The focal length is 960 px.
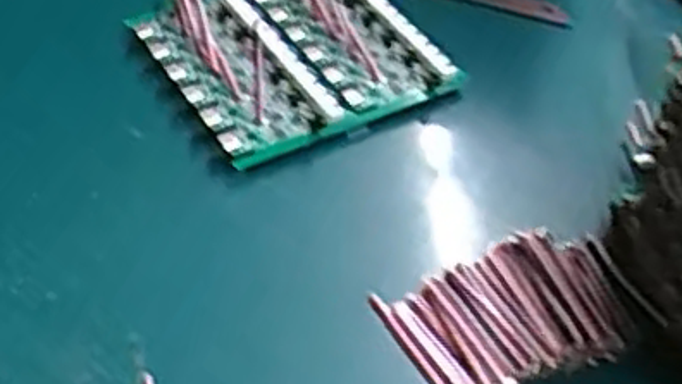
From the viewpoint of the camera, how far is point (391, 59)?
0.447 metres

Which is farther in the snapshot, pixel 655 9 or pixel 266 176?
pixel 655 9

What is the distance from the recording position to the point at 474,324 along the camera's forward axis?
0.358 meters

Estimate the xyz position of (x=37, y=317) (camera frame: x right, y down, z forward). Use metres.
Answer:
(-0.110, 0.046, 0.338)

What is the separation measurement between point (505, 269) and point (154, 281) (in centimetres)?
13.1

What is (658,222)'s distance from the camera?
0.375m

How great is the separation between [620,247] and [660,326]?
4.2 cm

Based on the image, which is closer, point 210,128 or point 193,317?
point 193,317

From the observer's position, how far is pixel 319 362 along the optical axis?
0.344 metres

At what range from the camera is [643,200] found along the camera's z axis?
391 millimetres

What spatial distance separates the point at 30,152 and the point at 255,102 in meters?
0.330

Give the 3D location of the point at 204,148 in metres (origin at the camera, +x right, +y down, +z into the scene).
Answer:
(-0.059, -0.019, 0.410)

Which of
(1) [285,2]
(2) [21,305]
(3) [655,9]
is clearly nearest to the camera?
(2) [21,305]

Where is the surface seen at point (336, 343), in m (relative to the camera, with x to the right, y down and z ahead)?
(-0.002, 0.055, 0.351)

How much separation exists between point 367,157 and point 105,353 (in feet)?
0.479

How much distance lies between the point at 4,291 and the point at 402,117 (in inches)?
7.41

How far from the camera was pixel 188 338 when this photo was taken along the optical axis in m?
0.343

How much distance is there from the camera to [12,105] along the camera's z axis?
68.8cm

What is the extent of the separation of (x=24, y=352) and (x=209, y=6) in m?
0.199

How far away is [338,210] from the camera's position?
1.302 feet

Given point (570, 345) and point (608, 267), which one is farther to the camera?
point (608, 267)

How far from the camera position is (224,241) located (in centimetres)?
37.8

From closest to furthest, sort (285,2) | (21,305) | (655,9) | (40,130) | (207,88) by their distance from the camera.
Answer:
(21,305), (207,88), (285,2), (655,9), (40,130)
